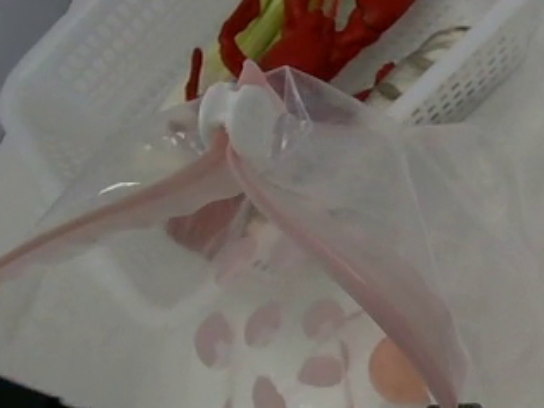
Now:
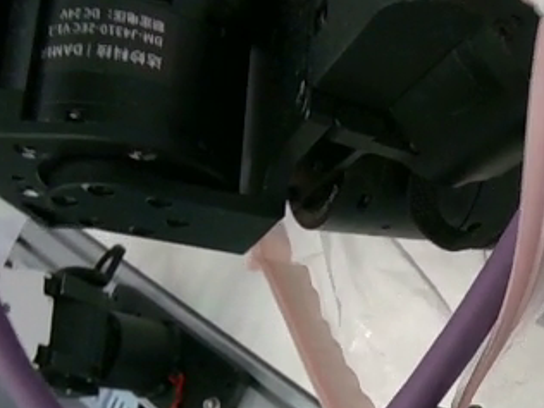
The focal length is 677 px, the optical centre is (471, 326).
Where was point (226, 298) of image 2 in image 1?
out of view
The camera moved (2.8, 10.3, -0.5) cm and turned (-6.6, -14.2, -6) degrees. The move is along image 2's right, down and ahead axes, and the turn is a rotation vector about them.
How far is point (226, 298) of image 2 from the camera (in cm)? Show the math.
In image 1: out of view, so can't triangulate
Depth ≈ 56.9 cm
